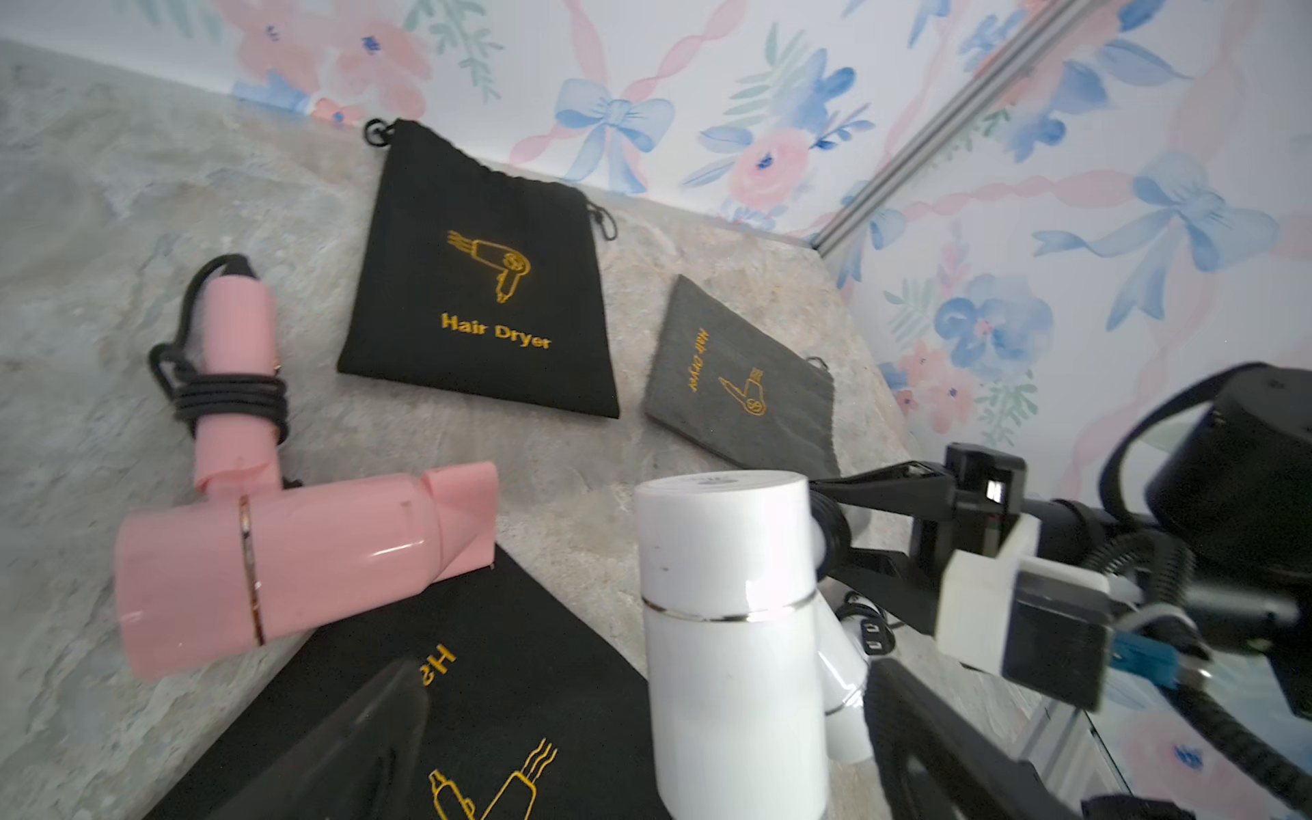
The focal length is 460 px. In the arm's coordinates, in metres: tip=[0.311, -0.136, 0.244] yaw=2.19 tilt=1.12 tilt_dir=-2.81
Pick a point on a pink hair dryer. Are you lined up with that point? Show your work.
Pink hair dryer: at (284, 561)
Where the gripper would land, going straight down: (445, 713)
Gap right in the image ≈ -0.091 m
Gap up in the image ≈ 0.051 m
Image right, in the arm's axes = (cos(yaw), sin(yaw)) = (cos(2.19), sin(2.19)) = (-0.580, 0.814)
Image up, in the arm's axes = (-sin(yaw), cos(yaw)) = (-0.814, -0.580)
Move = gap right × image right + gap up × image up = -0.091 × (-0.580, 0.814) + 0.051 × (-0.814, -0.580) = (0.011, -0.104) m
Goal = tip + move = (0.311, -0.136) + (0.011, -0.104) = (0.322, -0.240) m
Distance to move = √(0.011² + (-0.104)²) = 0.105 m
Lined up (within 0.02 m)? 0.105 ≥ 0.02, so no
